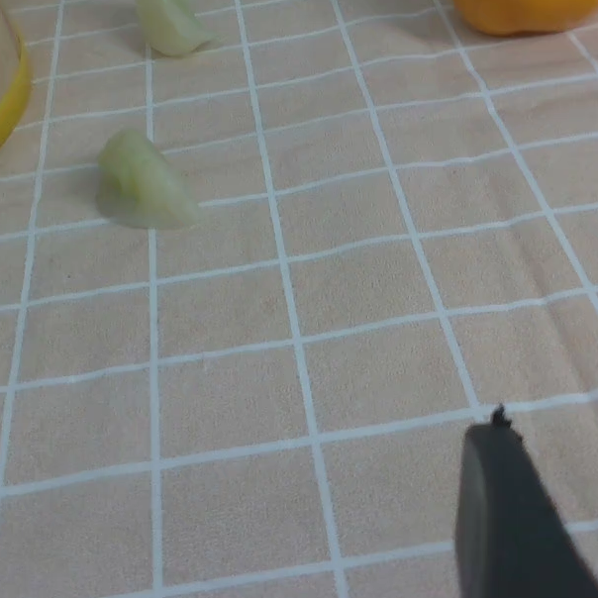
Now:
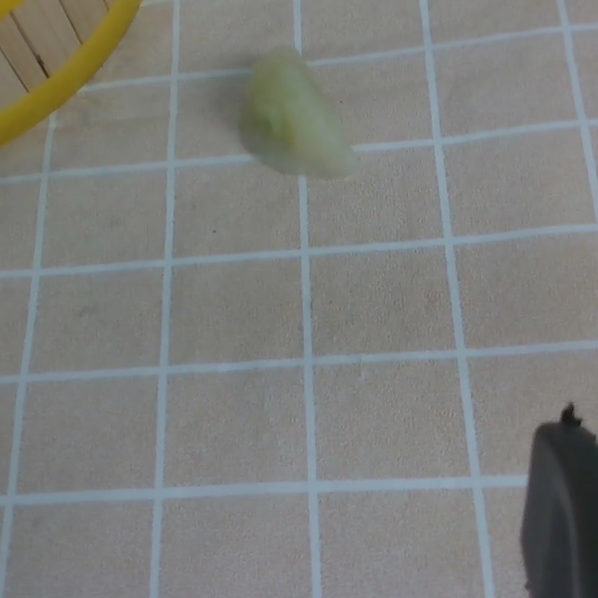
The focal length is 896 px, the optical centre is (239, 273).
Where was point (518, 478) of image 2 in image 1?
[354, 431]
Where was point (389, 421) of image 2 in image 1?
[230, 401]
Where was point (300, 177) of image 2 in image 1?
[150, 230]
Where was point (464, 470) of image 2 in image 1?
[303, 431]
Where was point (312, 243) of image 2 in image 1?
[160, 275]
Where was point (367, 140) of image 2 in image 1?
[209, 198]
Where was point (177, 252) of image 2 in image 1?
[33, 296]
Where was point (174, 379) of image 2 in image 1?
[22, 394]
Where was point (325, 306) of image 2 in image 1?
[170, 320]
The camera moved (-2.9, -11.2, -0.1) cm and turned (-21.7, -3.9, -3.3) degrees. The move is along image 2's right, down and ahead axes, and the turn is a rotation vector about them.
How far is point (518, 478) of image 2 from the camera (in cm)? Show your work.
Same point in image 1: (354, 431)
Lens distortion: small
With the camera's turn undone = (354, 431) rotated by (21.7, 3.9, 3.3) degrees = (418, 96)
Parallax in y = 96 − 478 = -382 px
Pixels from centre = 96 − 273 = -177 px
Depth = (focal length × move down − pixels from centre × move ahead) / parallax = (896 × (-11.2) − (-177) × (-0.1)) / (-382) = (-10035.2 − 17.7) / (-382) = -10052.9 / (-382) = 26.3 cm
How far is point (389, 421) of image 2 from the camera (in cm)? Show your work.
Same point in image 1: (230, 401)
Lens distortion: small
With the camera's turn undone = (230, 401) rotated by (21.7, 3.9, 3.3) degrees = (295, 58)
Parallax in y = 58 − 421 = -363 px
Pixels from centre = 58 − 273 = -215 px
Depth = (focal length × move down − pixels from centre × move ahead) / parallax = (896 × (-11.2) − (-215) × (-0.1)) / (-363) = (-10035.2 − 21.5) / (-363) = -10056.7 / (-363) = 27.7 cm
